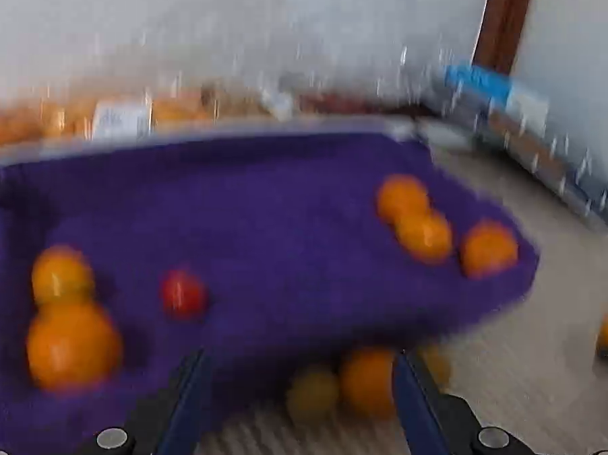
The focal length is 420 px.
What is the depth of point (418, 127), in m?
0.435
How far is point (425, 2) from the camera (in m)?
0.550
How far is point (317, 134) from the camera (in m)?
0.358
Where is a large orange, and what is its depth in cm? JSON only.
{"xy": [74, 345], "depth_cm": 14.3}
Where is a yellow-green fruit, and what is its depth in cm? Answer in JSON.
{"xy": [314, 388], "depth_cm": 17.2}
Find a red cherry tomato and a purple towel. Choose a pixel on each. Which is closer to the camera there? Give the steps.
Red cherry tomato: pixel (183, 291), depth ≈ 20.1 cm
Purple towel: pixel (273, 221), depth ≈ 28.7 cm
Compare the depths: 20.1 < 28.7
Closer to the camera: red cherry tomato
